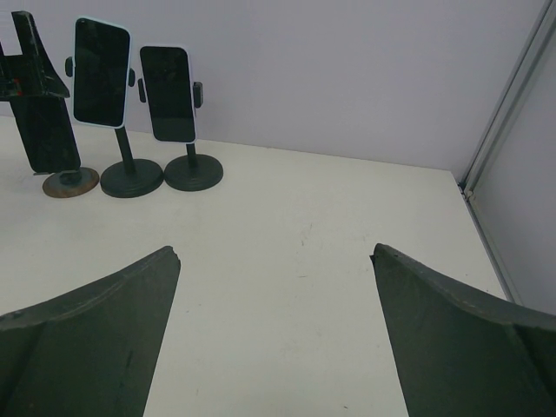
Prompt: Should you shift left or right to be lined up with the phone seen at (165, 64)? Reply in plain English.
Response: Left, no doubt.

Prompt: tcp to the phone seen at (165, 64) along the approach axis, how far
A rough figure will do. Reply in plain English.
Response: It's 39 centimetres.

